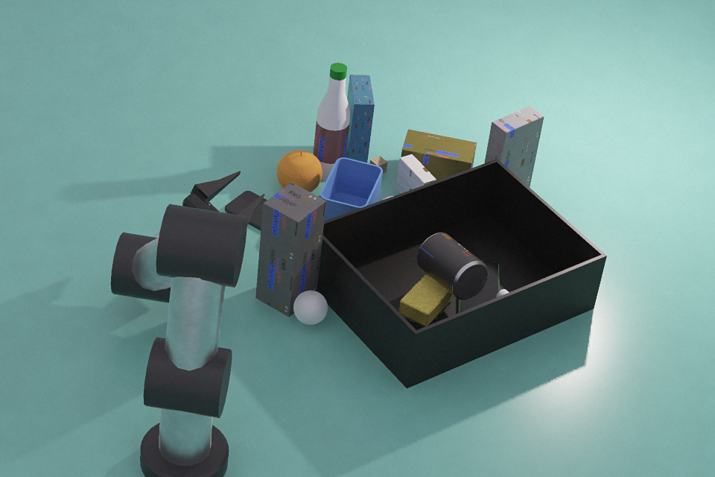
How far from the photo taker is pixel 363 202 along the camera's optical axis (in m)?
3.181

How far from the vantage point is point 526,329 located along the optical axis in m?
2.931

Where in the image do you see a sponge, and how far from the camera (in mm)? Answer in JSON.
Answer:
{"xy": [424, 302], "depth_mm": 2934}

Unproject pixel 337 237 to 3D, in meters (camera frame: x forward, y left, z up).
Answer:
(2.979, 0.033, 0.002)

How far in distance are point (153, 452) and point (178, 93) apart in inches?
38.47

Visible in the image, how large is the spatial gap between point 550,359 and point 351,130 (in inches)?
22.78

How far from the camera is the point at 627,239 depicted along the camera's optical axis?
3.177 m

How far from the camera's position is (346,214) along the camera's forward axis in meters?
2.963

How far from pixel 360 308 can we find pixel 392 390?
0.149m

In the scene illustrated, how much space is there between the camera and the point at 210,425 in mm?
2586

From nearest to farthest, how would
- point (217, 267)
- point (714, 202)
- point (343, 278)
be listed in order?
point (217, 267)
point (343, 278)
point (714, 202)

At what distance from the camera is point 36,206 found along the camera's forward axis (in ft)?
10.126

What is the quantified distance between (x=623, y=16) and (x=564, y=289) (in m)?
1.033

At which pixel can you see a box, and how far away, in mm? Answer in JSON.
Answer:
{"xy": [516, 141], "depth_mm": 3136}

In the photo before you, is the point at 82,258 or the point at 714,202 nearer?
the point at 82,258

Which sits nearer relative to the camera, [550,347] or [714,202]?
[550,347]

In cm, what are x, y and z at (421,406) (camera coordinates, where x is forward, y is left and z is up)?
(279.8, -10.3, -26.8)

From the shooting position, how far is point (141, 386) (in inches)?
109.13

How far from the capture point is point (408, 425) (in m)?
2.763
